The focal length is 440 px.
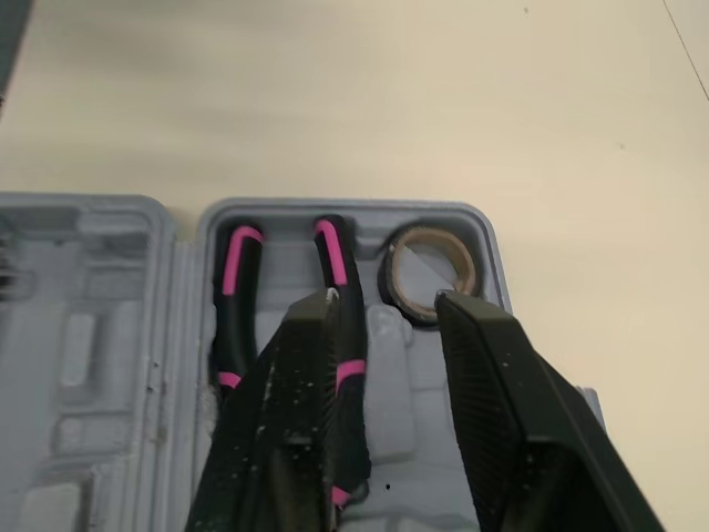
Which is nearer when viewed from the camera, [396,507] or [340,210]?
[396,507]

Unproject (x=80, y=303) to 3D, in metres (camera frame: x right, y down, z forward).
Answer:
(-0.101, 0.012, 0.159)

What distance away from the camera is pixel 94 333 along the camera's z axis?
0.153 m

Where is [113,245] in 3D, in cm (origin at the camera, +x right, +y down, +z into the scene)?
(-9.1, -0.9, 16.3)

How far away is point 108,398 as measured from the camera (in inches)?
5.75

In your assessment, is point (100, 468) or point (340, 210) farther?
point (340, 210)

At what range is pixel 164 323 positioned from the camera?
0.490 feet

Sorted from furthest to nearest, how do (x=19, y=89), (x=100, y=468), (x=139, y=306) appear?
1. (x=19, y=89)
2. (x=139, y=306)
3. (x=100, y=468)

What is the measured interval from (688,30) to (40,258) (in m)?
0.413

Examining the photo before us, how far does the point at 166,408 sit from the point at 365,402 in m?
0.067

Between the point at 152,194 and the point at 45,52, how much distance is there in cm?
9.6

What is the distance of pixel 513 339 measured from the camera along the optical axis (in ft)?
0.232

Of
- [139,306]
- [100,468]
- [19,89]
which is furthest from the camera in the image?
[19,89]

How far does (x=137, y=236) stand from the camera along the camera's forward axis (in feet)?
0.528

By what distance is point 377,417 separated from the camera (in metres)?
0.156

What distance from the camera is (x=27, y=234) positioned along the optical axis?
0.537ft

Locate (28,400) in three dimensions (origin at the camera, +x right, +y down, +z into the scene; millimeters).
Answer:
(-109, 44, 144)

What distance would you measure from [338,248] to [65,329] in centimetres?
10.2

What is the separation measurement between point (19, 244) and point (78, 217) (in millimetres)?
26

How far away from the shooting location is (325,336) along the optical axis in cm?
7.7

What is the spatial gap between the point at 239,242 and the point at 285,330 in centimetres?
9.5

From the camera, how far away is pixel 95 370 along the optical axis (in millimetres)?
149
